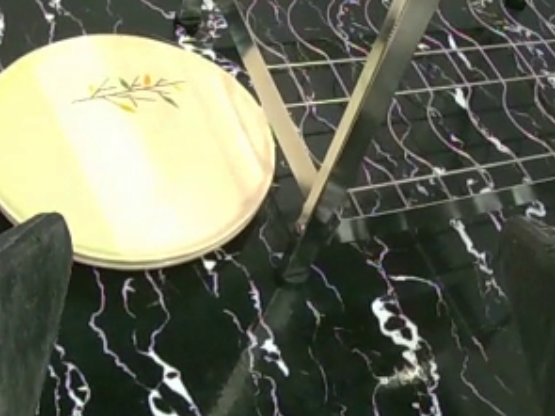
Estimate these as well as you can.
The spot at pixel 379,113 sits 0.399 m from the camera.
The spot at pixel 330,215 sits 0.466 m from the camera.
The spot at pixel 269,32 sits 0.663 m from the camera.
